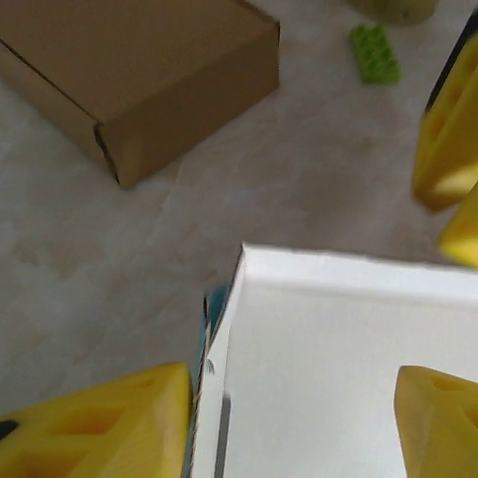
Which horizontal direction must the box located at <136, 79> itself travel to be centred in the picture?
right

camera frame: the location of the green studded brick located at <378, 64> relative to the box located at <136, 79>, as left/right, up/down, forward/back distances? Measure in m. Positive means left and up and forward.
[-0.164, +0.050, +0.090]

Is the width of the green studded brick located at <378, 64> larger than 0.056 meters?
no

